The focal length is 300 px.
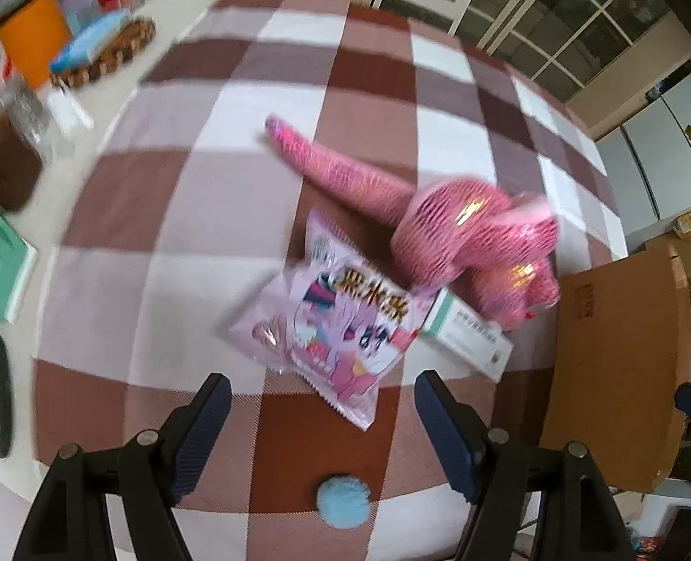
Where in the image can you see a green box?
[4, 267]

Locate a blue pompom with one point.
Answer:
(343, 500)

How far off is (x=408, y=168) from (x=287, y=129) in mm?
122

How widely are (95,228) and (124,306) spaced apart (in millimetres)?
80

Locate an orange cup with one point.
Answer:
(33, 42)

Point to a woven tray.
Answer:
(105, 56)

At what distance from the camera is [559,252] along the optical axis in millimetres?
321

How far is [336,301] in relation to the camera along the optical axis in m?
0.184

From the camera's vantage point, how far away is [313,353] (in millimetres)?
179

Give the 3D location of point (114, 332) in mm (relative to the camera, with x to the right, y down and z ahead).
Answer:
(-175, 38, 179)

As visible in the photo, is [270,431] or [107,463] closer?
[107,463]

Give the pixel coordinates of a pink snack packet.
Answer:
[331,325]

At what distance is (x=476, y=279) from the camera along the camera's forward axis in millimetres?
212

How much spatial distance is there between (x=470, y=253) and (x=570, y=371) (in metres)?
0.217

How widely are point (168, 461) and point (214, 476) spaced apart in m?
0.159

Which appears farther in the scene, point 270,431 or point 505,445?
point 270,431

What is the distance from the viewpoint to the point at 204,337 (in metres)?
0.198

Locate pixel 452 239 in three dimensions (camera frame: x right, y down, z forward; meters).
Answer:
(0.064, -0.025, 0.173)

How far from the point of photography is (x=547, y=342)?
28.3 cm

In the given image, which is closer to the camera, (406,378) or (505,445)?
(505,445)

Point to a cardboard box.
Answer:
(625, 360)

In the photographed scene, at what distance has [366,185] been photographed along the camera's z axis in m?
0.216

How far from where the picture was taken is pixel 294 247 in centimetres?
23.0
